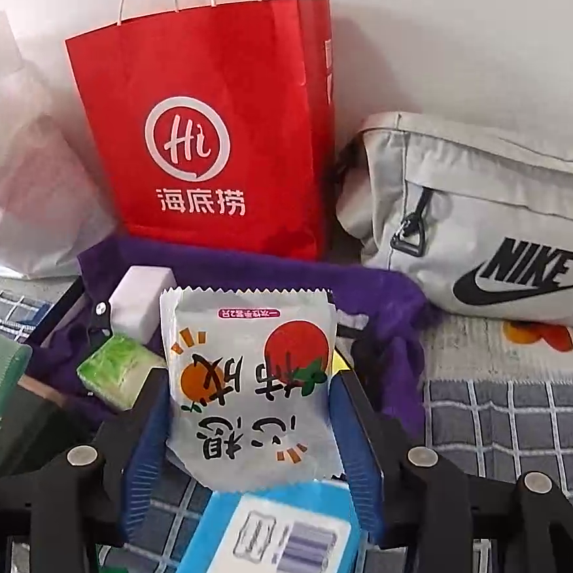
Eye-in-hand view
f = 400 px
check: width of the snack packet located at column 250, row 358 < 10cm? Yes
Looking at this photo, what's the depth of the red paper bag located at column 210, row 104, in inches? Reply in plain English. From the viewpoint of this photo, the red paper bag located at column 210, row 104 is 12.5in away.
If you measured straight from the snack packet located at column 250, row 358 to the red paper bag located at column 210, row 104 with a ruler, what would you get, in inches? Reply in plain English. As the crow flies, the snack packet located at column 250, row 358 to the red paper bag located at column 210, row 104 is 10.7in.
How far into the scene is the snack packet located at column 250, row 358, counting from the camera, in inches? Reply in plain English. The camera sees the snack packet located at column 250, row 358 at a depth of 4.1in.
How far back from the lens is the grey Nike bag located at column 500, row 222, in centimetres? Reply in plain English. Seen from the camera, the grey Nike bag located at column 500, row 222 lies at a depth of 29.2cm.
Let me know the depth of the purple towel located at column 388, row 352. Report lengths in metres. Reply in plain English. The camera sees the purple towel located at column 388, row 352 at a depth of 0.305m.
